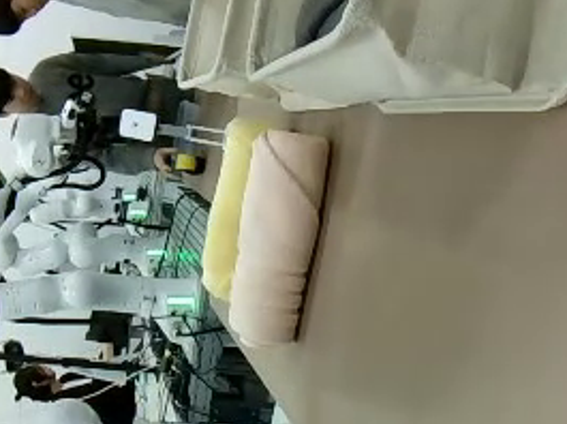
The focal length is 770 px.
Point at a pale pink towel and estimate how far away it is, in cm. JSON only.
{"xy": [279, 221], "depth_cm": 73.3}
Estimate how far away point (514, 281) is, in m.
0.42
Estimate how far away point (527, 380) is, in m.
0.40
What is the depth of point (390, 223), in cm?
59.3
